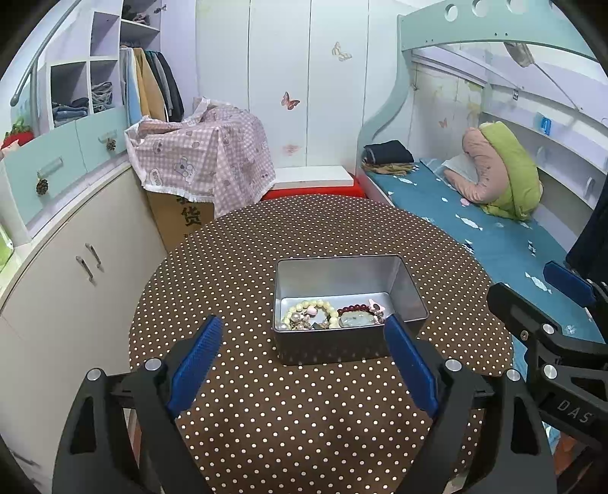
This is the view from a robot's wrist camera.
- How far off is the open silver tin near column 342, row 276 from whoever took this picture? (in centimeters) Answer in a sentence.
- From the viewpoint of this photo, the open silver tin near column 342, row 276 is 28.0 centimeters away.
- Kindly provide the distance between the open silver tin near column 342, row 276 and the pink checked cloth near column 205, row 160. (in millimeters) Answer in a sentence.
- The Euclidean distance from the open silver tin near column 342, row 276 to the pink checked cloth near column 205, row 160 measures 819 millimeters.
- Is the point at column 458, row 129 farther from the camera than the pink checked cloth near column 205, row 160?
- Yes.
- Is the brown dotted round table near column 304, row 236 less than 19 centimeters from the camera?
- No.
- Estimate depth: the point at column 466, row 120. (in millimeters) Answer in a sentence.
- Looking through the camera, the point at column 466, row 120 is about 1410 millimeters away.
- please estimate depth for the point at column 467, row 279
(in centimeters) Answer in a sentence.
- The depth of the point at column 467, row 279 is 31.8 centimeters.
